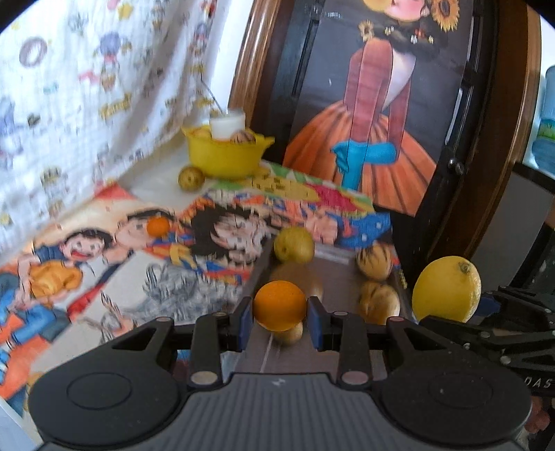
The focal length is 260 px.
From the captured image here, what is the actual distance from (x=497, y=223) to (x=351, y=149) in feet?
1.916

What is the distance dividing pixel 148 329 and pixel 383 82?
0.974 metres

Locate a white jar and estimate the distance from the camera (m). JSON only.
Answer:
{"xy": [227, 127], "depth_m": 0.500}

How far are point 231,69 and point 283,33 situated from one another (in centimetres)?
30.4

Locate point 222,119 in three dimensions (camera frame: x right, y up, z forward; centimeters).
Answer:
(-12.2, 25.6, 49.2)

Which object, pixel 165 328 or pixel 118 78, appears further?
pixel 118 78

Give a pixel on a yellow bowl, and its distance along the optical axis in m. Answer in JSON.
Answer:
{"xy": [225, 156], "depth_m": 0.503}

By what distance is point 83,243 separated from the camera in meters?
0.267

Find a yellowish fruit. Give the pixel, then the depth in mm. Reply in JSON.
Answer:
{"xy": [191, 179], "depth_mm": 447}

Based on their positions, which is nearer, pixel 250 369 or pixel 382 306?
pixel 250 369

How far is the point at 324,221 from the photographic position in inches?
18.32

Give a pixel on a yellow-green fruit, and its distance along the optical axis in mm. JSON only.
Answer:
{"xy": [294, 245], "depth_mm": 313}

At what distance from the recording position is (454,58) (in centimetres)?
62.5

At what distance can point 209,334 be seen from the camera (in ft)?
0.272

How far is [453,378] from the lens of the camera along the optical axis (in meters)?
0.050

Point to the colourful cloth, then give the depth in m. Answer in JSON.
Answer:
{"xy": [139, 260], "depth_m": 0.266}

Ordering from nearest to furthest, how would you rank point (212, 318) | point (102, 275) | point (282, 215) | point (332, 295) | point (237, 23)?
point (212, 318)
point (102, 275)
point (332, 295)
point (282, 215)
point (237, 23)

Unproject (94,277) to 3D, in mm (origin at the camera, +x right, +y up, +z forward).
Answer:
(-206, -41, 231)

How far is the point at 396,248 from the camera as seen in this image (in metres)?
1.062

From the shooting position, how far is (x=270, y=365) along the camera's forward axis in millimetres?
205

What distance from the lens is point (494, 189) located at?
62.6cm

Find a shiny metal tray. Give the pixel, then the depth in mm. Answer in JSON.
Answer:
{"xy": [333, 274], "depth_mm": 347}

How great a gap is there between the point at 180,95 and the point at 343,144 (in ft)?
2.013
